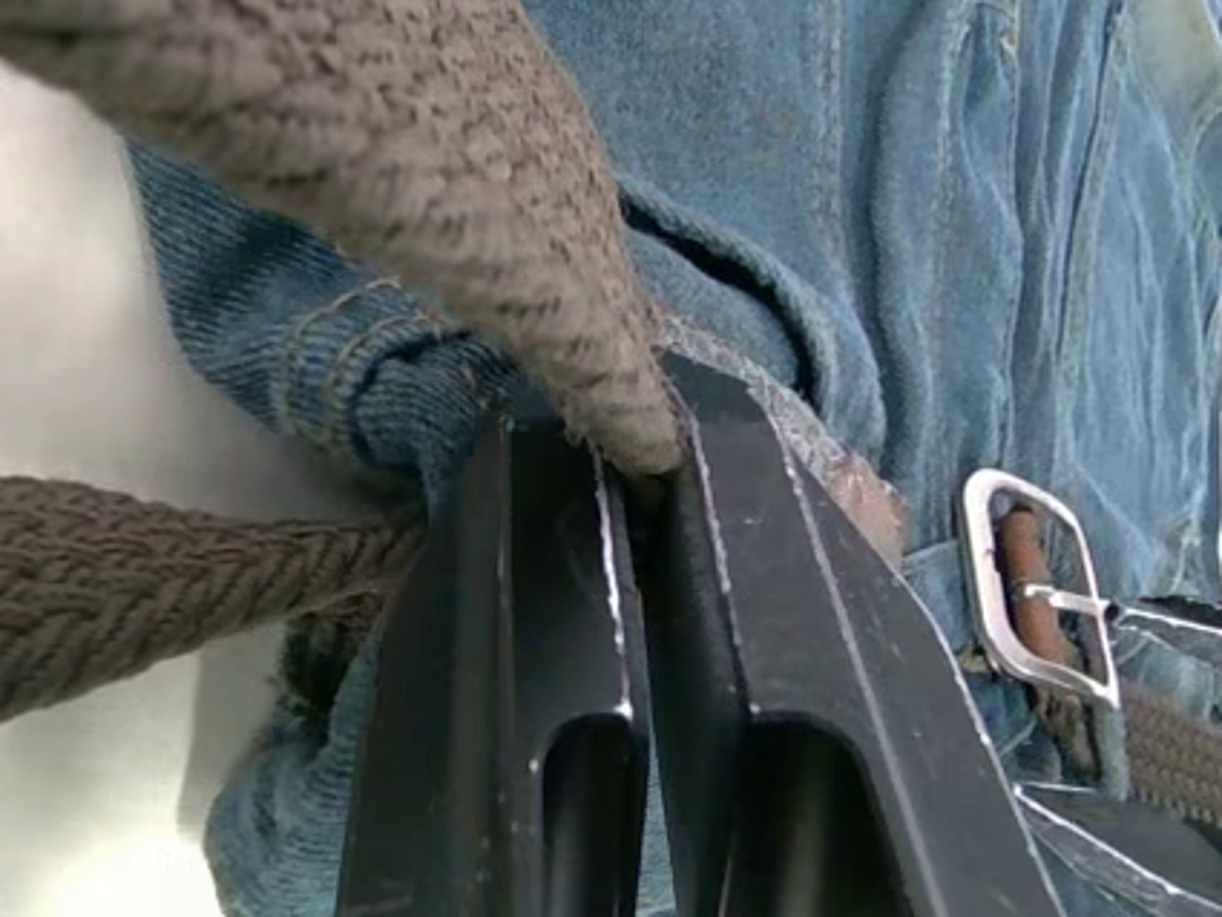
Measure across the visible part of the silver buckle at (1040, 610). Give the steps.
Actual span ≈ 4.2 cm
Opposite edges: (1020, 479), (1052, 689)
Span in pixels = √((1052 - 1020)² + (689 - 479)²) = 212 px
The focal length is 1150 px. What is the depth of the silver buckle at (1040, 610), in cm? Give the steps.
Depth = focal length × actual span / span in pixels = 1150 × 4.2 / 212 = 22.8 cm
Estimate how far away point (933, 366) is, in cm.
21.9
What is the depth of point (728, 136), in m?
0.183
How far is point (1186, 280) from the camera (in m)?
0.380
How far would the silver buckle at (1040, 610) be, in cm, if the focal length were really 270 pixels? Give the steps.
Depth = focal length × actual span / span in pixels = 270 × 4.2 / 212 = 5.3 cm
